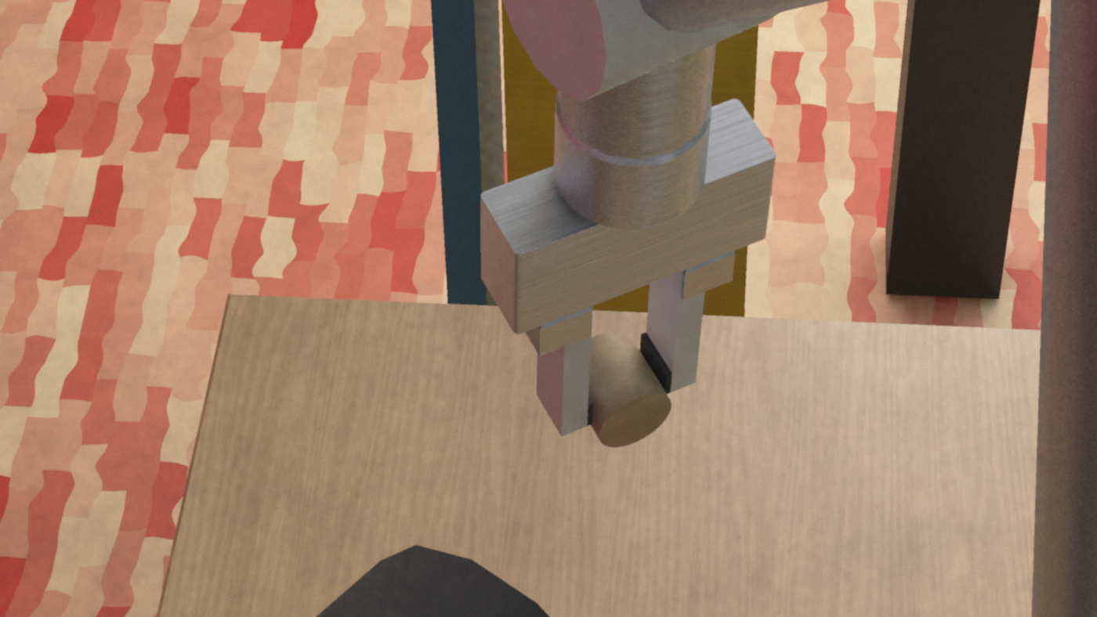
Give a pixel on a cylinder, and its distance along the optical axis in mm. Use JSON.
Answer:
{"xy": [624, 391], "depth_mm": 1109}

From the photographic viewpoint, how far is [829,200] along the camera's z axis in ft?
8.996

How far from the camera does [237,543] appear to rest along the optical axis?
129.0 centimetres

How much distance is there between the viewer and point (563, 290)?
1.027m

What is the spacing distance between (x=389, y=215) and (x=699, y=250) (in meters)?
1.701

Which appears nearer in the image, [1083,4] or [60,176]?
[1083,4]

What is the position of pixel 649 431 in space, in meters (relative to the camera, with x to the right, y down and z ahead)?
(0.040, 0.049, 1.131)

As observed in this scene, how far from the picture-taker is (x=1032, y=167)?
277.0cm

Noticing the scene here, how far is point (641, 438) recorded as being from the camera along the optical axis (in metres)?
1.132

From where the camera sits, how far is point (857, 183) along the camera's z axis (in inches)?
108.57

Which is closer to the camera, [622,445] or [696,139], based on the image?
[696,139]

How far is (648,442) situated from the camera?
1.330m

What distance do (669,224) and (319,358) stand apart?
382 mm

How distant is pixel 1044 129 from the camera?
280.9 centimetres

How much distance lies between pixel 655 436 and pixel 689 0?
1.604 feet

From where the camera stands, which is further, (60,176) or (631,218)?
(60,176)

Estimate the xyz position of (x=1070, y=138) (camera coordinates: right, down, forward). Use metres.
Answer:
(0.135, -0.044, 0.736)

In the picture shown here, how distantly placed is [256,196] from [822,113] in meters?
0.567
